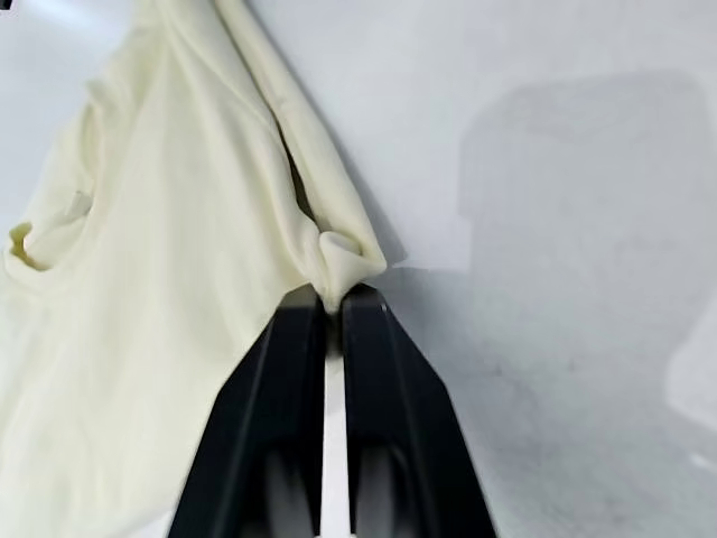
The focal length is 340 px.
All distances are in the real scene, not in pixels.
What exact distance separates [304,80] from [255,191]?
45 mm

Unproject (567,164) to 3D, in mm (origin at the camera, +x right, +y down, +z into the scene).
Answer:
(48, -28, 78)

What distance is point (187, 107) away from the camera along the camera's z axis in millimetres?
147

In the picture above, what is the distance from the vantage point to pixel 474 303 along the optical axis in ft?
0.29

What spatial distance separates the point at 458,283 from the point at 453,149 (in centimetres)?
3.7

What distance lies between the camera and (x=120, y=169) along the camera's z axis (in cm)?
18.2

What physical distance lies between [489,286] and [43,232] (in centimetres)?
26.3

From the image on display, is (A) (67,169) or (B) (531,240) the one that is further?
(A) (67,169)

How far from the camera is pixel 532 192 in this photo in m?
0.08

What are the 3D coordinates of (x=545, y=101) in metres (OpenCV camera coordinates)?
(0.045, -0.044, 0.082)

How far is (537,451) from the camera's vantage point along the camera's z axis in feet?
0.26

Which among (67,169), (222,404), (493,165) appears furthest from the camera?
(67,169)

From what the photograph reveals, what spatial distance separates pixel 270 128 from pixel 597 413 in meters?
0.13

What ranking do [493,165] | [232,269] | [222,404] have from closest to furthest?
[222,404] → [493,165] → [232,269]

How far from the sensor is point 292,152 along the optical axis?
0.12 meters

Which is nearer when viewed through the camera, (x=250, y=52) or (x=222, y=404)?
(x=222, y=404)

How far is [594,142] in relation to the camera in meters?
0.08

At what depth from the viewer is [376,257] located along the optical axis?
0.10m

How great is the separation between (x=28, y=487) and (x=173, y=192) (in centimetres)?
20.5

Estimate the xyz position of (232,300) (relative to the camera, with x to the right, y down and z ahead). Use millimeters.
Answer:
(-46, 5, 123)

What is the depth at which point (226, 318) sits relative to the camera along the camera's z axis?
12.2 centimetres

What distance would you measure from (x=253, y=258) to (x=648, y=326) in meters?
0.11
